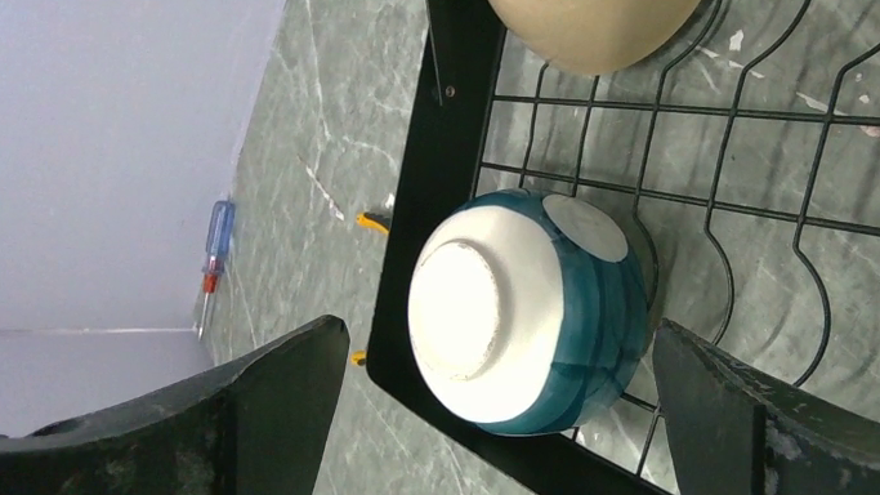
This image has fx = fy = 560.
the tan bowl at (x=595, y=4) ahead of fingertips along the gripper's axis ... 14 cm.
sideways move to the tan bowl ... Right 3 cm.
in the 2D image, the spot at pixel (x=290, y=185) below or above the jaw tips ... Above.
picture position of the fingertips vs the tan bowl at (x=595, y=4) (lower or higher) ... Lower.
